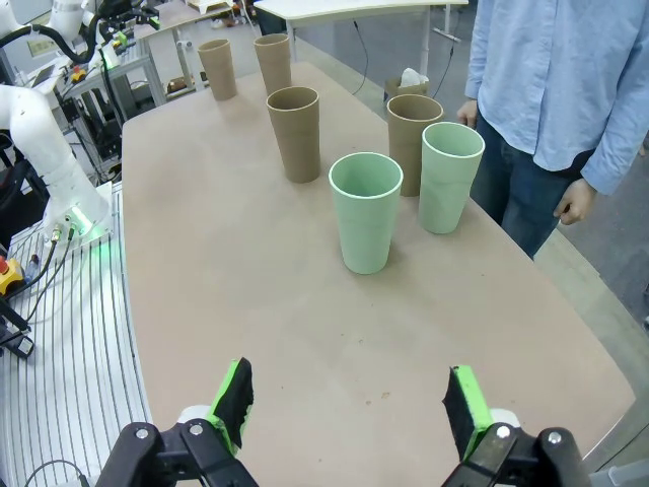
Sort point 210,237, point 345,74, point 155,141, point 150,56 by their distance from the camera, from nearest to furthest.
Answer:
point 210,237, point 155,141, point 150,56, point 345,74

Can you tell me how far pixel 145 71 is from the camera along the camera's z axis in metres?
1.985

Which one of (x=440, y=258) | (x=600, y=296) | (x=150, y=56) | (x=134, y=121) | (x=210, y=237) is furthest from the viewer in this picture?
(x=150, y=56)

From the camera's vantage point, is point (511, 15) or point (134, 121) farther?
point (134, 121)

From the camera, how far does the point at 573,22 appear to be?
435 millimetres

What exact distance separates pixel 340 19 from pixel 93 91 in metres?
1.859

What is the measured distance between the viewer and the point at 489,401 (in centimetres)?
39.3

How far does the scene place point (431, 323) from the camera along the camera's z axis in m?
0.468

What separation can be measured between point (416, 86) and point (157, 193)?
7.246 ft

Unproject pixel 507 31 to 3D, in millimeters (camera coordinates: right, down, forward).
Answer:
(367, -455, 567)

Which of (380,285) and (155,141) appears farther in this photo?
(155,141)

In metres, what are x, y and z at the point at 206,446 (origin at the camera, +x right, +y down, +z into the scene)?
(-0.030, 0.048, 0.079)

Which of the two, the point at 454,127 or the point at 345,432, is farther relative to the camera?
the point at 454,127

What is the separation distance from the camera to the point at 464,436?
0.317ft

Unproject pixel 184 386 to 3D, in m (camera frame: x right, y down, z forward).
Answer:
(-0.188, 0.171, 0.437)

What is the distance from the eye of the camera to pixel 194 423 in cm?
8.7

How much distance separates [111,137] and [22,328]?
2216 millimetres

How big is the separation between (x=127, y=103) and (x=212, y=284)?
8.919ft

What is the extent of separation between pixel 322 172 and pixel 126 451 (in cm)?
64.2

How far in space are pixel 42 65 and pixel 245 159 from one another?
3.181 m

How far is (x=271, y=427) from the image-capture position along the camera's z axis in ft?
1.310

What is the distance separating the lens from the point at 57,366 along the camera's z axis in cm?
60.3

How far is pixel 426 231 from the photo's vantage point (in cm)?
56.6
